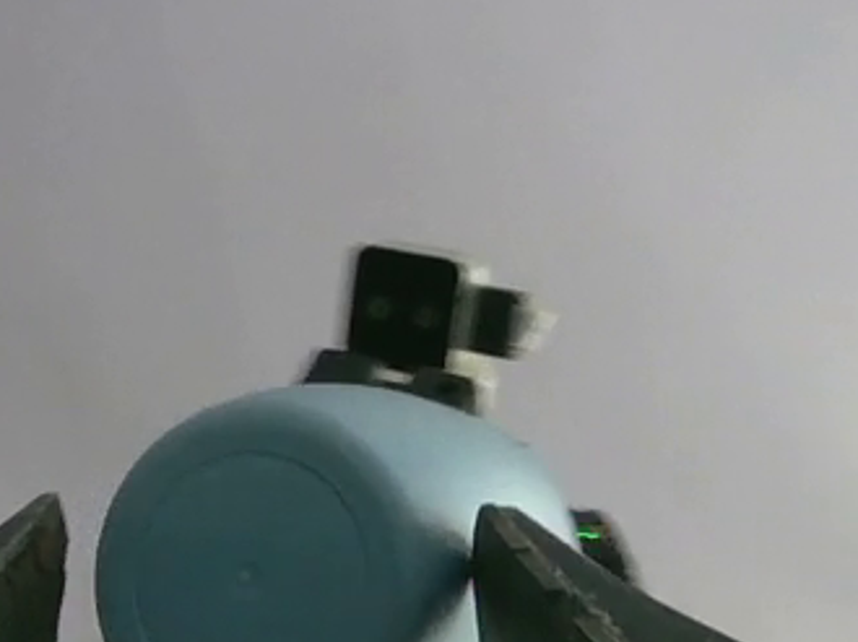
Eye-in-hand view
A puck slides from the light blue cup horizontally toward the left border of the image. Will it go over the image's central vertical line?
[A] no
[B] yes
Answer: A
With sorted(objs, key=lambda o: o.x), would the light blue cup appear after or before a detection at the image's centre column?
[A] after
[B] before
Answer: B
